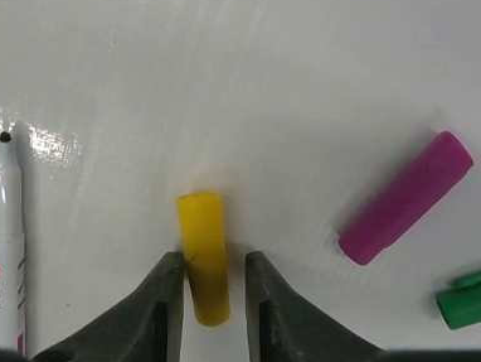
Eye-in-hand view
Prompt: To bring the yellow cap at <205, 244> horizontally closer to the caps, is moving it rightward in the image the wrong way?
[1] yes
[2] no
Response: [2] no

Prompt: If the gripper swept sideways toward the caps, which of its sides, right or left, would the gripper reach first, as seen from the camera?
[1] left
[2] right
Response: [1] left

